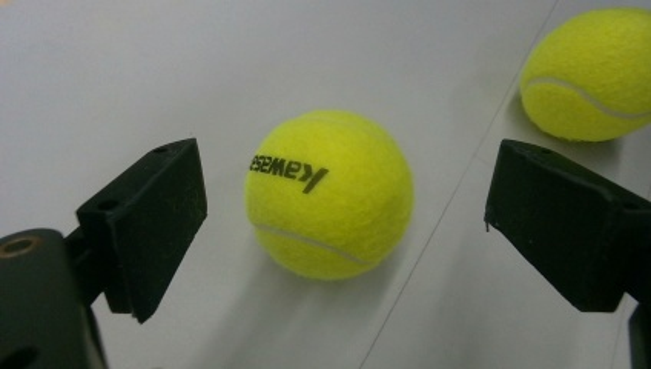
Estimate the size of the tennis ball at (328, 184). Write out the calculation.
Physical span ≈ 6.0 cm
Edge pixels: (328, 111), (328, 279)
Span in the image = 279 − 111 = 168 px
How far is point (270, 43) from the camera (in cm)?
21.6
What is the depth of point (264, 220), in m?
0.113
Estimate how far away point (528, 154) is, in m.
0.069
